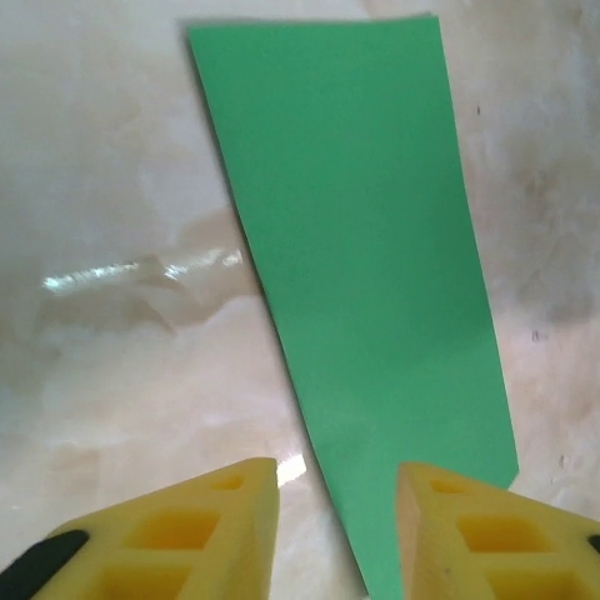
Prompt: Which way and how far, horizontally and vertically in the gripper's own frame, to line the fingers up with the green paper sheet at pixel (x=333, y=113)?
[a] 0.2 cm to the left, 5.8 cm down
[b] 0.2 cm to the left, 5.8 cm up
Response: [b] 0.2 cm to the left, 5.8 cm up

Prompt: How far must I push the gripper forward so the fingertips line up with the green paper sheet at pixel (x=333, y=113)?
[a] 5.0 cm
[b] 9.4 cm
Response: [b] 9.4 cm

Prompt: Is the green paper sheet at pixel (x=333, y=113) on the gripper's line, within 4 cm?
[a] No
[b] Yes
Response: [a] No

